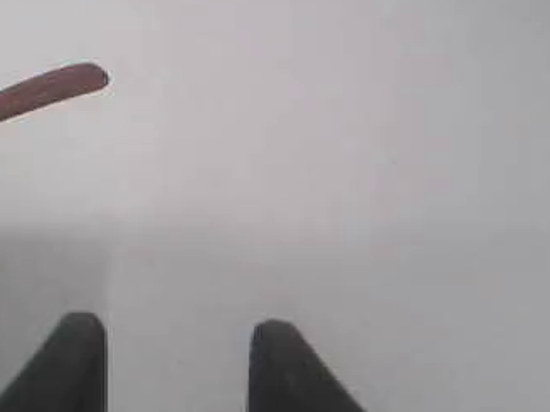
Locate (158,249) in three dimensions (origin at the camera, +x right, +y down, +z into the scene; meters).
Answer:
(-0.055, 0.021, 0.389)

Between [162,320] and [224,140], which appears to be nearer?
[162,320]

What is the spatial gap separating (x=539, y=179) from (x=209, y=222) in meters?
0.177

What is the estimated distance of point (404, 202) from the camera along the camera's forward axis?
1.413 feet

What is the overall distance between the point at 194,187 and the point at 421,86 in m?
0.174

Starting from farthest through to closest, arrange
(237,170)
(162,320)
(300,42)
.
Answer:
(300,42) > (237,170) > (162,320)

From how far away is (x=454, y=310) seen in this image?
376mm

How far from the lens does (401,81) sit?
524mm

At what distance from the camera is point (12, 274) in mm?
367

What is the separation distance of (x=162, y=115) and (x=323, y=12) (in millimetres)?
176

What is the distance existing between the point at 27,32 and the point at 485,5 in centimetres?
32.7

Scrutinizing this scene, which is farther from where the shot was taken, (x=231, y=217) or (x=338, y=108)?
(x=338, y=108)

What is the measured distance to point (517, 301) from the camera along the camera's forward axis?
383mm

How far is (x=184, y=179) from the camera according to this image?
0.432 m

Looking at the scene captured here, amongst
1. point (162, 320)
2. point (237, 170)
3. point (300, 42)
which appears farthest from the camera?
point (300, 42)

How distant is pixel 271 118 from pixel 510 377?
20.2 cm

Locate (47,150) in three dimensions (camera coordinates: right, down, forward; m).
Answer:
(-0.124, -0.030, 0.444)

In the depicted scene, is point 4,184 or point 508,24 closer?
point 4,184

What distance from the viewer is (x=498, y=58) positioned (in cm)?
55.6

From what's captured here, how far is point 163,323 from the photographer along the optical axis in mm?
353

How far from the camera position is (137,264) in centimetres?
38.0

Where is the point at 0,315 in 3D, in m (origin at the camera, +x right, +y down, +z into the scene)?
(-0.117, 0.047, 0.348)

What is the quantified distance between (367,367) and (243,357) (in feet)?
0.164
